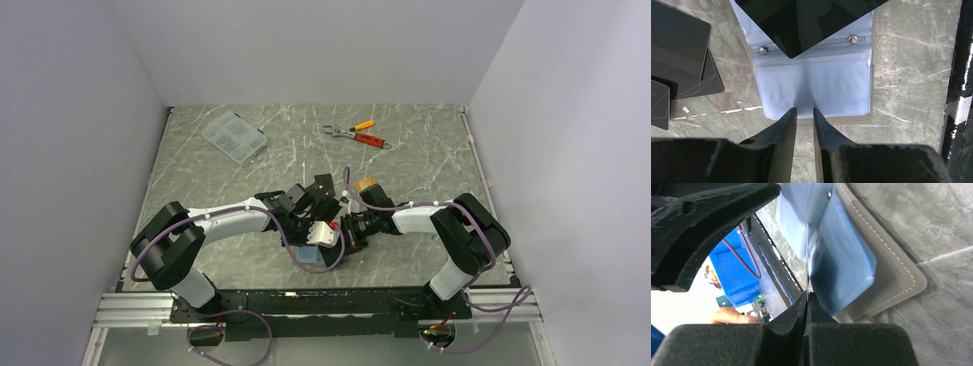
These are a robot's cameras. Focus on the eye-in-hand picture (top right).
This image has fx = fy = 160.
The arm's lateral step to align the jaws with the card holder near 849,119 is 4.3 centimetres right.
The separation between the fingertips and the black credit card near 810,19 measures 8.0 centimetres.
